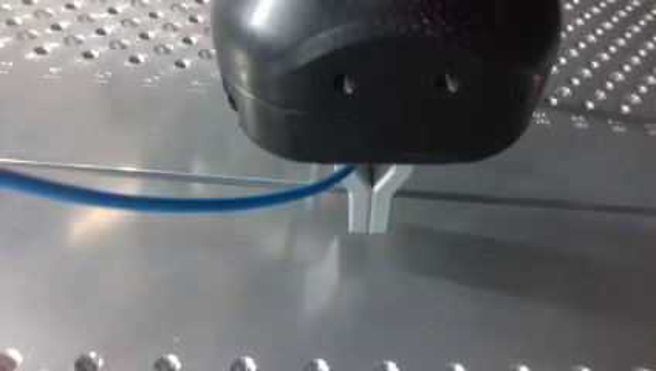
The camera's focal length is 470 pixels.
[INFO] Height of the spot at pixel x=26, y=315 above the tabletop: 0.0 cm.
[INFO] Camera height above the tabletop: 13.0 cm.
